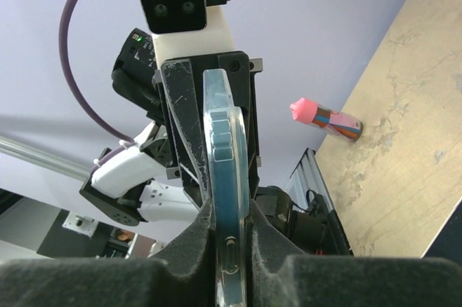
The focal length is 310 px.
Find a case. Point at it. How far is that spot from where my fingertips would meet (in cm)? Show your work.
Where the fingertips would meet: at (231, 204), depth ~ 15.0 cm
Case: at (223, 141), depth ~ 9.7 cm
Ahead = object depth - fingertip depth = 9.7 - 15.0 = -5.3 cm
Right of the fingertips ~ -0.2 cm
Down from the fingertips ~ -2.5 cm
Distance = sqrt(ahead**2 + right**2 + down**2) = sqrt((-5.3)**2 + (-0.2)**2 + (-2.5)**2) = 5.9 cm
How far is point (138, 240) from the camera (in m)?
1.31
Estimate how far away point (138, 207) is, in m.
0.53
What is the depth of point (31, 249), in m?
2.91
